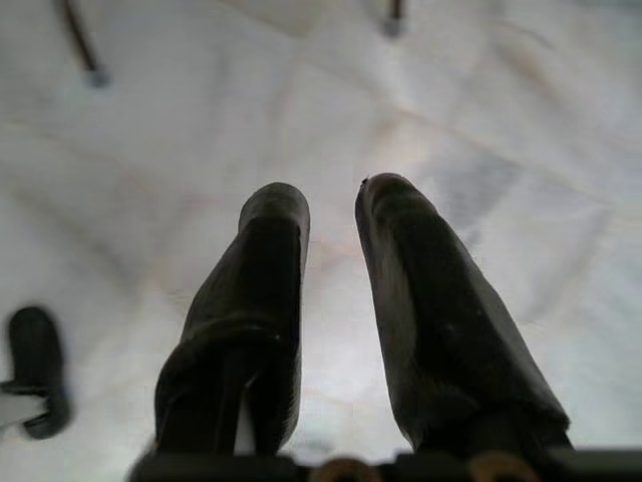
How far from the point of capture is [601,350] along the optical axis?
77.6 cm

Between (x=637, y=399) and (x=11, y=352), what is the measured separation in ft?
3.561

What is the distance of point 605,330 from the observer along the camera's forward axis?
2.546 feet

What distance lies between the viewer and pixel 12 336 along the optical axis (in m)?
0.566

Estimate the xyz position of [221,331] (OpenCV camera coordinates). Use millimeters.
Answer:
(-21, 20, 83)

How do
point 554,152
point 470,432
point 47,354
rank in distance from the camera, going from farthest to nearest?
point 554,152, point 47,354, point 470,432

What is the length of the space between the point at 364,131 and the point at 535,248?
1.297 ft

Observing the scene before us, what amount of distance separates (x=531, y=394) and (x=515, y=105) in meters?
0.791

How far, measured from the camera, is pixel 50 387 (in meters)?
0.562

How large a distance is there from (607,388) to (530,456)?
0.913 meters

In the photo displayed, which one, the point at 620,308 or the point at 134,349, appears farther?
the point at 620,308

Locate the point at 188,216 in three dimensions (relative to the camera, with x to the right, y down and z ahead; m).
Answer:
(-0.197, -0.026, 0.598)

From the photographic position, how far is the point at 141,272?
594 mm

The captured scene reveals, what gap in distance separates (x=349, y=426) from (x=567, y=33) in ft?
2.713

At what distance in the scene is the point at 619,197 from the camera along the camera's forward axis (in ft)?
2.565

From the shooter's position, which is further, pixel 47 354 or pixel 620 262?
pixel 620 262

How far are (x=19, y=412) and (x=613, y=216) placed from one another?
3.377ft

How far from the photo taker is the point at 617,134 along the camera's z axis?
30.90 inches

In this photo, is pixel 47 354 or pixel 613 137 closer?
pixel 47 354

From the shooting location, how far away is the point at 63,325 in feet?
1.914

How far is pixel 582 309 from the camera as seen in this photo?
2.524 ft

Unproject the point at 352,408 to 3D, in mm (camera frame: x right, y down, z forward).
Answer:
(49, 270, 623)

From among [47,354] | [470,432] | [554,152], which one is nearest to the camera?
[470,432]
